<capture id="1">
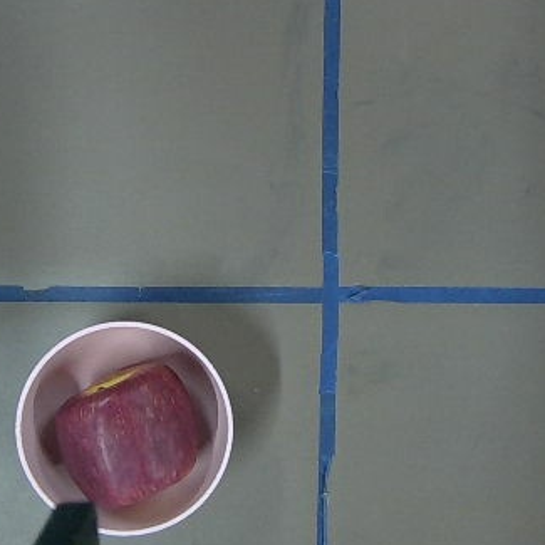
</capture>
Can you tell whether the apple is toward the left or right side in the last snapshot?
left
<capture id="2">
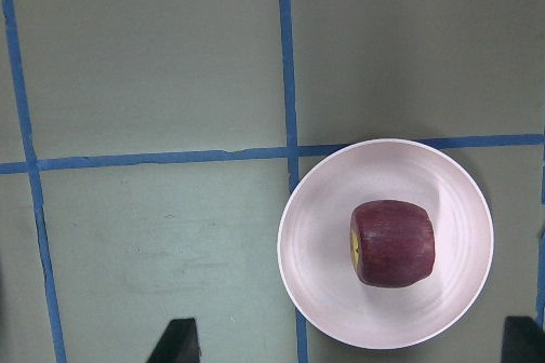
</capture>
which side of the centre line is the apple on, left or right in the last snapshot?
right
